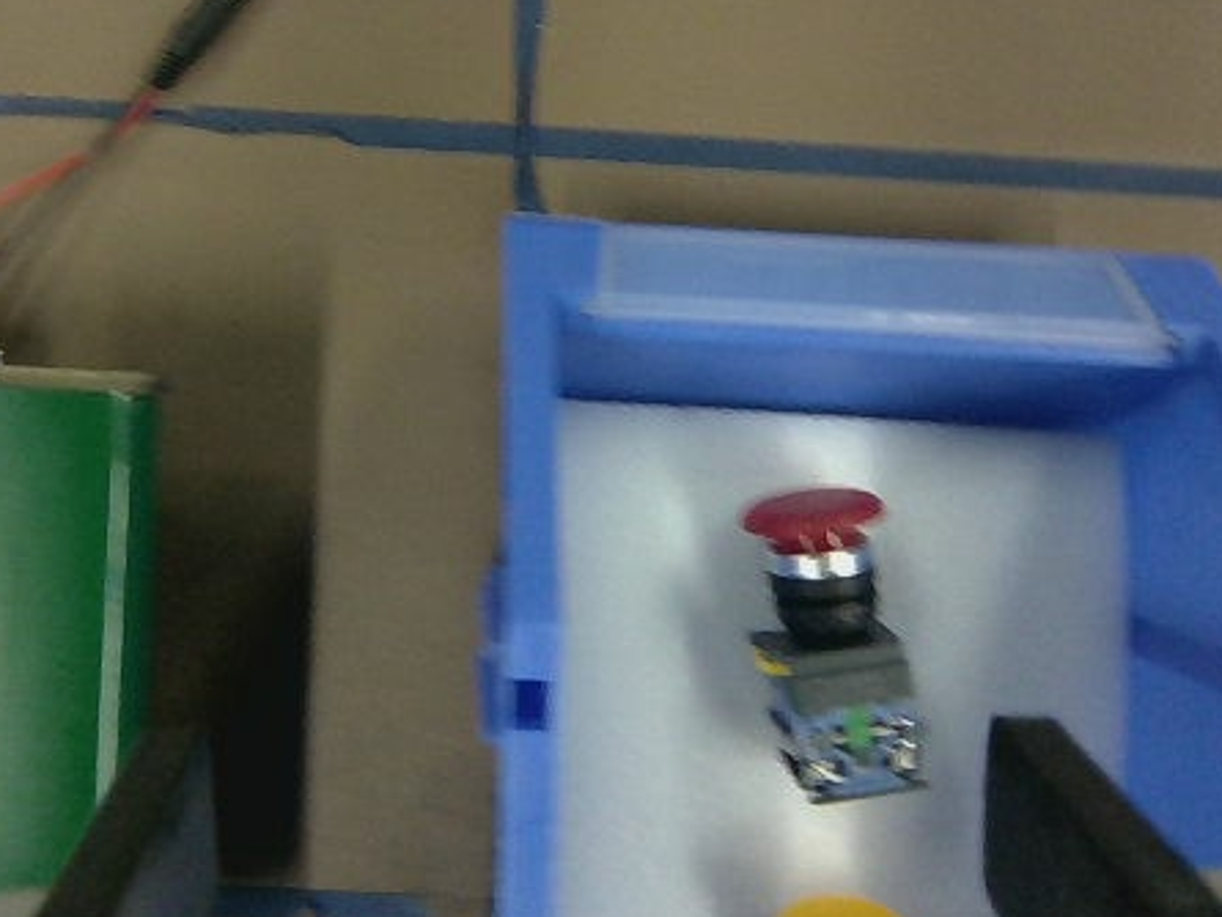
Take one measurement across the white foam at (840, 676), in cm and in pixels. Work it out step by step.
Actual size ≈ 13.6 cm
Opposite edges: (840, 418), (840, 890)
Size in pixels = 890 - 418 = 472 px
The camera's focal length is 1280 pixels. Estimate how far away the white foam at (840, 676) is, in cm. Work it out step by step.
Distance from the camera = focal length × actual size / size in pixels = 1280 × 13.6 / 472 = 36.9 cm
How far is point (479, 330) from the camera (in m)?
0.403
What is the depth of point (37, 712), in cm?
32.7
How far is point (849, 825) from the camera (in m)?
0.369
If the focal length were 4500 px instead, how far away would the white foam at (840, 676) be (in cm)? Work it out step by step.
Distance from the camera = focal length × actual size / size in pixels = 4500 × 13.6 / 472 = 129.7 cm
